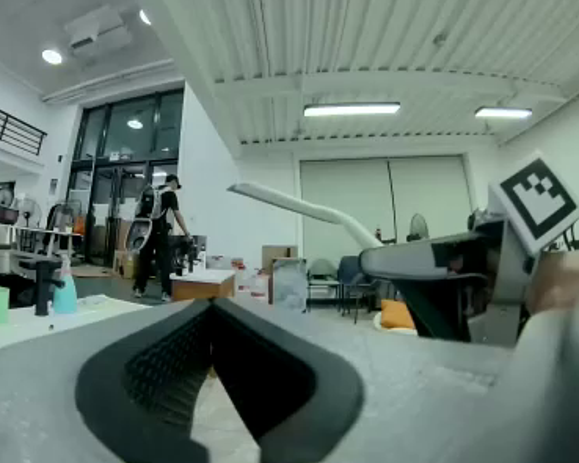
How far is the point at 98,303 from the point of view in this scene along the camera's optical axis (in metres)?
0.703

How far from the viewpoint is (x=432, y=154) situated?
467.1 cm

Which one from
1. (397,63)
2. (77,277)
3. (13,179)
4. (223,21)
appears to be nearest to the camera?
(223,21)

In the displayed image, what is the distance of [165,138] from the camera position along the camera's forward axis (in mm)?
4492

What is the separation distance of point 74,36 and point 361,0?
5.418 metres

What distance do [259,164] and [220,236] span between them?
152.0 cm

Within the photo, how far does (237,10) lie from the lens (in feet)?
4.561

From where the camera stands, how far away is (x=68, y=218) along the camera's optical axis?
3851mm

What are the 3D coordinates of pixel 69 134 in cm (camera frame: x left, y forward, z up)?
(544.4, 393.1, 231.3)

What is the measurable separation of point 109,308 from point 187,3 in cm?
215.6

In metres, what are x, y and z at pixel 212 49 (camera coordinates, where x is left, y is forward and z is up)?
(0.645, 1.777, 1.752)

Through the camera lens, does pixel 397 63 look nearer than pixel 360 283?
Yes

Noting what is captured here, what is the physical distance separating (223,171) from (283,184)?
44.88 inches

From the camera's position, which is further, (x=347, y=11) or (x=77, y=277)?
(x=77, y=277)

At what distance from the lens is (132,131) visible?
444.3cm

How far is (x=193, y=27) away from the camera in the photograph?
57.05 inches

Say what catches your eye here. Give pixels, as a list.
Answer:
- squeegee (313,212)

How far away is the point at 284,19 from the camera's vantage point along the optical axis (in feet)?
5.136
